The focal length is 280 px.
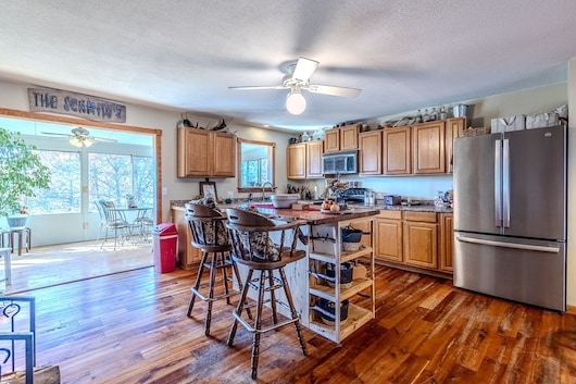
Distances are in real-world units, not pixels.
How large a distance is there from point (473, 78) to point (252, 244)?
2.99 m

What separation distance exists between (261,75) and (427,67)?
5.48ft

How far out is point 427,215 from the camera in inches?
146

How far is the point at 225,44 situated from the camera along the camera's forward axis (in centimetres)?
225

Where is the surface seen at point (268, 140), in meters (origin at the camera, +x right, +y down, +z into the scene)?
(-0.40, -1.07, 5.79)

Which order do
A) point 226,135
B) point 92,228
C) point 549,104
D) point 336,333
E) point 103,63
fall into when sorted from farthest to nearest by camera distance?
point 92,228 → point 226,135 → point 549,104 → point 103,63 → point 336,333

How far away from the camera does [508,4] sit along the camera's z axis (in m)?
1.77

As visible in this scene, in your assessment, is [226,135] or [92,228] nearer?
[226,135]

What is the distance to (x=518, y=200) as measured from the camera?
2844 mm

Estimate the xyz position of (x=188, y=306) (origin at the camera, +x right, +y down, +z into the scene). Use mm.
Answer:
(-1018, 1163, 2866)

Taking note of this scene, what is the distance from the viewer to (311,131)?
5.92 m

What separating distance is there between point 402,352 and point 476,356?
52 cm

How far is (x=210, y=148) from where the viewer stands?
4.57 m

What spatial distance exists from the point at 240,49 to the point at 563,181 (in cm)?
319

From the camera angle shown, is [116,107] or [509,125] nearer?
[509,125]

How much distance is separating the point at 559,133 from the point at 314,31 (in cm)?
250

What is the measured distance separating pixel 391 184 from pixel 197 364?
3.91 m

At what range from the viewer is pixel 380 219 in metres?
4.18

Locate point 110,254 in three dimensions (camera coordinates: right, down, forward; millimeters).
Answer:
(-3244, 1124, 5096)

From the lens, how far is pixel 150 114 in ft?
13.6

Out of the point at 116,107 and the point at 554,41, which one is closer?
the point at 554,41

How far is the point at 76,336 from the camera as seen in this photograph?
2334 millimetres

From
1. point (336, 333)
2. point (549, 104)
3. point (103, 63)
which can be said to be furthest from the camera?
point (549, 104)
